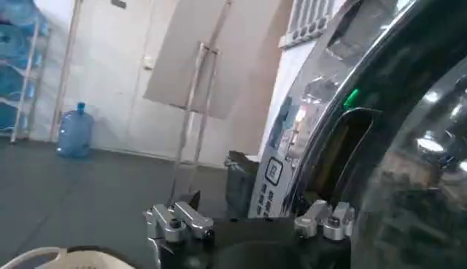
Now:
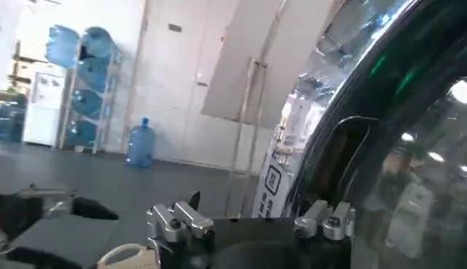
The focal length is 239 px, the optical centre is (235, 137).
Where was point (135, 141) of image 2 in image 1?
[68, 128]
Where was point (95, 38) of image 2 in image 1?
[12, 2]
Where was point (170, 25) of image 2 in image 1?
[113, 0]
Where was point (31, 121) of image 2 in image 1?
out of view
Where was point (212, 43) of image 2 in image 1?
[160, 25]
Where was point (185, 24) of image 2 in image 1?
[130, 1]
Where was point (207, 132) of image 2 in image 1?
[154, 121]
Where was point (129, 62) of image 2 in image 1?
[61, 36]
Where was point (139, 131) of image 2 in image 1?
[72, 117]
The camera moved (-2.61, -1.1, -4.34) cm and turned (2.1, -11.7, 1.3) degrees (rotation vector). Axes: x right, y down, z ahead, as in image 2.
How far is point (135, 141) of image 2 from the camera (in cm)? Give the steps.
In image 1: (68, 128)
Lens distortion: small
Corrected for the turn = (68, 128) rotated by (-2.1, 11.7, -1.3) degrees = (132, 140)
Parallax in x = 132 - 135 = -3 px, too small to triangulate
Depth: about 254.6 cm
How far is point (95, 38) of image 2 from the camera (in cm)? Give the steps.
In image 1: (12, 2)
Lens distortion: small
Corrected for the turn = (12, 2) rotated by (-2.1, 11.7, -1.3) degrees = (90, 35)
Parallax in x = 90 - 95 = -5 px, too small to triangulate
Depth: about 245.3 cm
